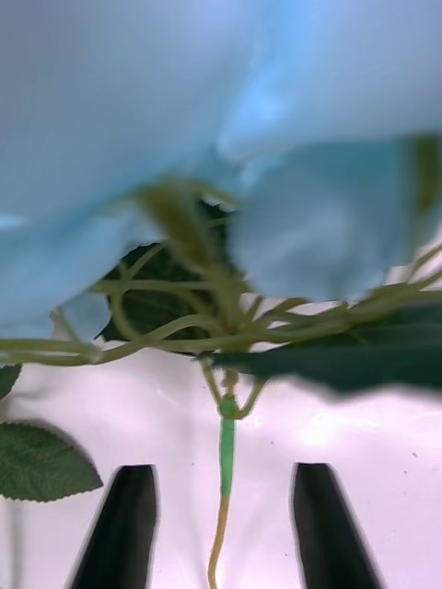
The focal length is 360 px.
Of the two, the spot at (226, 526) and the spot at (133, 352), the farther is the spot at (226, 526).
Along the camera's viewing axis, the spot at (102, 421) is 15.9 centimetres out.
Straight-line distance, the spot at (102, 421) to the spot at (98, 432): 0.7 centimetres.
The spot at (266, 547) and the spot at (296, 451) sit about 5.9 centimetres from each other.
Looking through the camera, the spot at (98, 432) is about 16.2 centimetres away.
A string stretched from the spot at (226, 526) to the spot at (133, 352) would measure 9.9 centimetres.
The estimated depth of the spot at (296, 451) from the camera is 15.3 centimetres.
